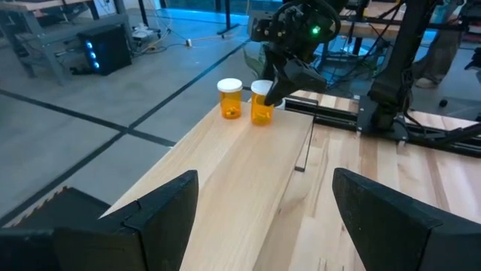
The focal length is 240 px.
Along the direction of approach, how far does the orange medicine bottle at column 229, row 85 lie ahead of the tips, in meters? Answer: It's 0.346 m.
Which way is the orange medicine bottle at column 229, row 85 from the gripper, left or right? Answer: Should be left.
